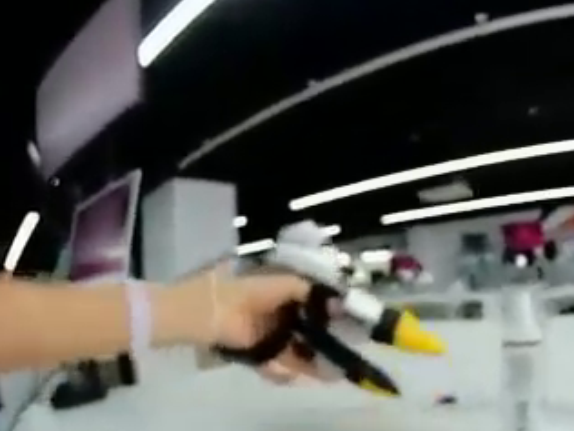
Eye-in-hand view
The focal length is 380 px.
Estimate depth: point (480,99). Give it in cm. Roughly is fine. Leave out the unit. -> 348
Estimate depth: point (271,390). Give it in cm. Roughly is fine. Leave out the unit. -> 49
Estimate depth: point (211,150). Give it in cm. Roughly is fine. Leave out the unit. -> 442
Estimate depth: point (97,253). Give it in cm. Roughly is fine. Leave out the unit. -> 82
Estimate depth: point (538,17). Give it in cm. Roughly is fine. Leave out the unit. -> 200
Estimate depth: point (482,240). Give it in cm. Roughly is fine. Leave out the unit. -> 503
